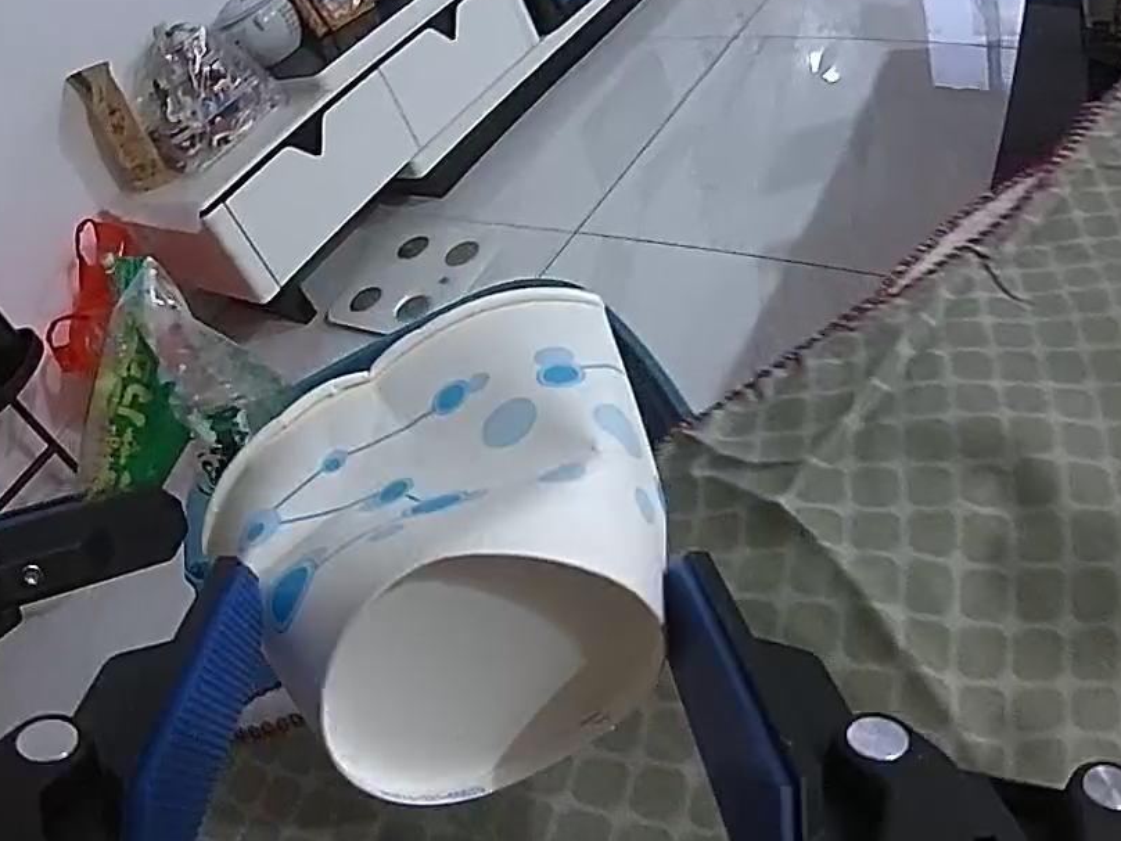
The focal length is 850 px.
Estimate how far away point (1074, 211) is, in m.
0.190
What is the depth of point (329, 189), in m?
1.657
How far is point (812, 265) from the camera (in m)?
1.246
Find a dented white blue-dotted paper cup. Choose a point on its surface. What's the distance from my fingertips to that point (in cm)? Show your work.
Where the fingertips would meet: pixel (463, 590), depth ≈ 12.9 cm
Dented white blue-dotted paper cup: pixel (451, 518), depth ≈ 11.1 cm
Forward = object depth − fingertip depth = 11.1 − 12.9 = -1.8 cm
Right of the fingertips ≈ -0.2 cm
Down from the fingertips ≈ -1.5 cm
Total distance = √(forward² + right² + down²) = √((-1.8)² + (-0.2)² + (-1.5)²) = 2.4 cm
